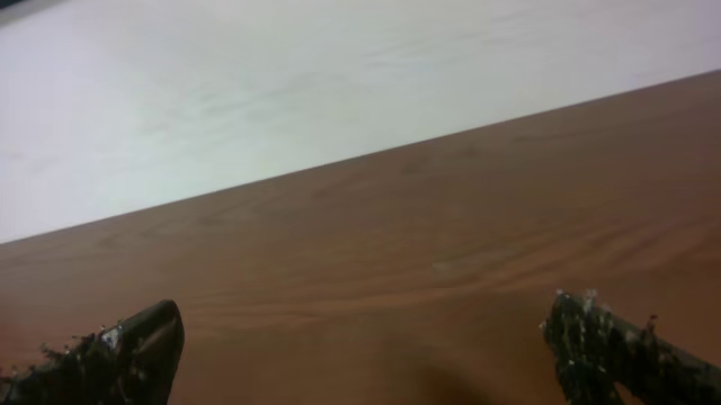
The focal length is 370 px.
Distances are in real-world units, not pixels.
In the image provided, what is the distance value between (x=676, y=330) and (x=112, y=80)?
0.748 m

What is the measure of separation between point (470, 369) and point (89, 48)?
0.681 meters

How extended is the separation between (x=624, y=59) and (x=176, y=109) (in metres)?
0.690

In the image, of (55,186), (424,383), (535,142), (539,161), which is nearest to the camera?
(424,383)

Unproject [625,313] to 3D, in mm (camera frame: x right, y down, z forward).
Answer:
(187, 78, 251)

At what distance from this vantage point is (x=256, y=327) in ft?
1.132

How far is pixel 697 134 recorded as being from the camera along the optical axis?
1.294 ft

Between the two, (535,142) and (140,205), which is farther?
(140,205)

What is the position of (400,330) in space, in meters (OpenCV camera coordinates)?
(0.035, 0.105, 0.295)

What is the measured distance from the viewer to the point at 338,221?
460mm

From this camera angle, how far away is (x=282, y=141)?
2.024 ft

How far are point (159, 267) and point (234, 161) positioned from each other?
0.224 meters

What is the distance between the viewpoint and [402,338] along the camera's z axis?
288 mm

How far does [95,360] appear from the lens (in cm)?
6.6

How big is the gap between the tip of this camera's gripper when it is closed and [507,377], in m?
0.193

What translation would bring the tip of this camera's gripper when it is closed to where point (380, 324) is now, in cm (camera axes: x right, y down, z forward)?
(2.0, 6.9, 21.2)

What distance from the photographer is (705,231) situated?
11.32 inches

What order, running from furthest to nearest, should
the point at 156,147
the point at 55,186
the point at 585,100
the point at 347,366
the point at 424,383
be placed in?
the point at 55,186
the point at 156,147
the point at 585,100
the point at 347,366
the point at 424,383

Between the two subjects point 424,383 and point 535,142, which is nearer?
point 424,383

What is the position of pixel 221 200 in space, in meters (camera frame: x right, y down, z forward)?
(-0.232, 0.000, 0.623)

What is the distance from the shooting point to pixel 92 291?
1.611 feet

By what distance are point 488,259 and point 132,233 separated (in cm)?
58.1

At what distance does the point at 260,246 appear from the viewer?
1.514ft

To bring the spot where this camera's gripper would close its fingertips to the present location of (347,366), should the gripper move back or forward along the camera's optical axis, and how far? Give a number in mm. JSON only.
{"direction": "forward", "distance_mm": 187}

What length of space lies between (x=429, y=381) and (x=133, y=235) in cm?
56.1

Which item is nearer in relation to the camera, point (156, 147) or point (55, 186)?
point (156, 147)

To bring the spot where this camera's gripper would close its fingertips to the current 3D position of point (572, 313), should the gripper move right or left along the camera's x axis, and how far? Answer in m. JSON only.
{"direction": "right", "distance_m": 0.051}
